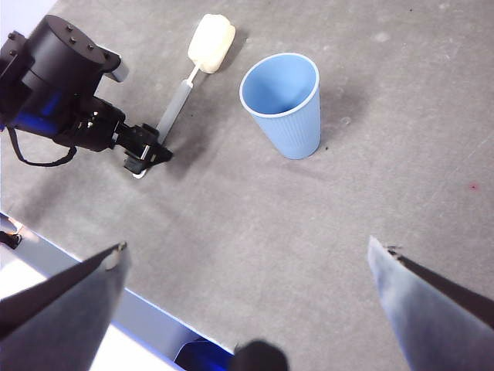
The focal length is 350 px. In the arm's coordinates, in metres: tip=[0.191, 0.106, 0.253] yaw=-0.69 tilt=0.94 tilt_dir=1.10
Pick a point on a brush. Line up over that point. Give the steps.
Brush: at (182, 92)
Where the gripper would land: (321, 338)
Offset right in the picture: about -0.175 m
Offset up in the picture: about 0.343 m
Picture right, in the arm's axes = (cos(yaw), sin(yaw)) = (cos(-0.69), sin(-0.69)) = (0.771, -0.637)
Picture up, in the arm's axes = (-sin(yaw), cos(yaw)) = (0.637, 0.771)
Move = offset right * picture right + offset up * picture up = -0.175 * (0.771, -0.637) + 0.343 * (0.637, 0.771) = (0.084, 0.376) m
New position = tip + move = (0.191, 0.106) + (0.084, 0.376) = (0.275, 0.482) m
Length of the move = sqrt(0.084^2 + 0.376^2) = 0.385 m
Lined up already (within 0.02 m)? 0.385 >= 0.02, so no
